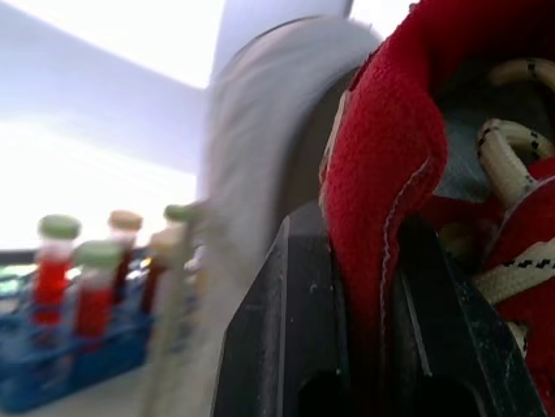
What distance separates pixel column 541, row 338 from the camera? (in inches) No need to be exact. Tell me briefly.
Depth: 3 inches.
Looking at this photo, is the tube rack at pixel column 50, row 319 or pixel column 520, row 84 farther from where the picture was taken? Tell me briefly.
The tube rack at pixel column 50, row 319, I'd say.
closest to cam between pixel column 530, row 266 and pixel column 199, row 37? Tell me briefly.
The closer one is pixel column 530, row 266.
Estimate the real-world distance between the tube rack at pixel column 50, row 319 and pixel column 199, row 37. (in inches) No need to be exact. Tell me briefly.
Roughly 21 inches.
Based on this photo, what's the distance between pixel column 507, row 283 and pixel column 74, row 304? (in inches) No need to be exact. Tell me briefly.
roughly 18 inches
Hey, which is nearer the camera, pixel column 390, row 276 or pixel column 74, row 304? Tell me briefly.
Pretty sure it's pixel column 390, row 276.
